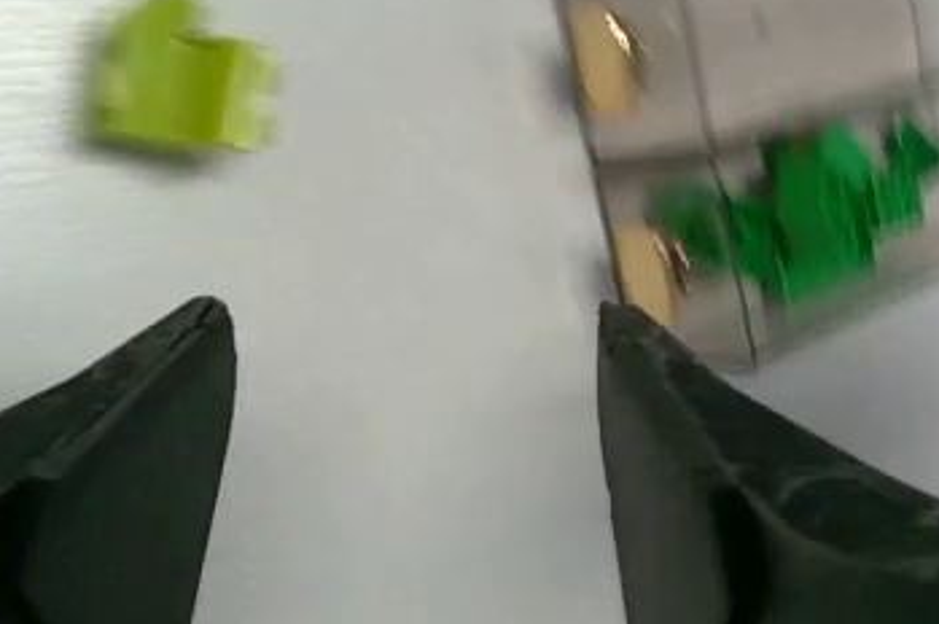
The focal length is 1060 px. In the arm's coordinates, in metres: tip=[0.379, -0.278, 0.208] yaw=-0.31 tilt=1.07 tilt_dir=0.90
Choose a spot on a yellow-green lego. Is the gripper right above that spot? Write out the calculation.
Yellow-green lego: pixel (186, 90)
Where the gripper would land: (73, 304)
Offset right in the picture: about 0.020 m
Offset up in the picture: about 0.061 m
Picture right, in the arm's axes = (cos(yaw), sin(yaw)) = (cos(-0.31), sin(-0.31)) = (0.952, -0.305)
Picture up, in the arm's axes = (-sin(yaw), cos(yaw)) = (0.305, 0.952)
Move = offset right * picture right + offset up * picture up = 0.020 * (0.952, -0.305) + 0.061 * (0.305, 0.952) = (0.038, 0.052) m
Goal = tip + move = (0.379, -0.278) + (0.038, 0.052) = (0.417, -0.226) m
Distance to move = sqrt(0.038^2 + 0.052^2) = 0.064 m
Lined up (within 0.02 m)? 0.064 >= 0.02, so no
